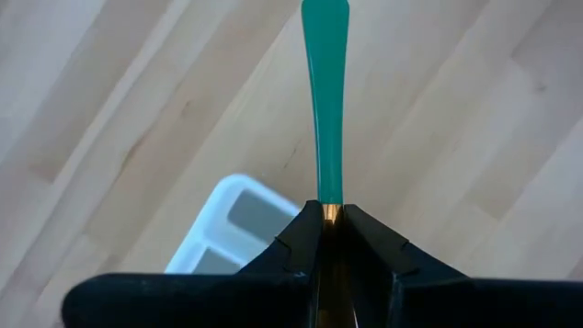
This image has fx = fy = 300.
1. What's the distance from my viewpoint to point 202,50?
From the lens, point 202,50 is about 27.1 centimetres away.
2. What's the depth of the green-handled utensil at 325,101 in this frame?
The green-handled utensil at 325,101 lies at roughly 11.9 centimetres from the camera.
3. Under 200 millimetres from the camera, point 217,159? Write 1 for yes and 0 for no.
0
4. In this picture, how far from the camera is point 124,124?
Point 124,124 appears at a camera distance of 27.5 centimetres.
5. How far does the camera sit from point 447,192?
Point 447,192 lies at roughly 28.8 centimetres from the camera.
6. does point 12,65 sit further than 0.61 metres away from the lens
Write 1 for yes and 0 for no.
0
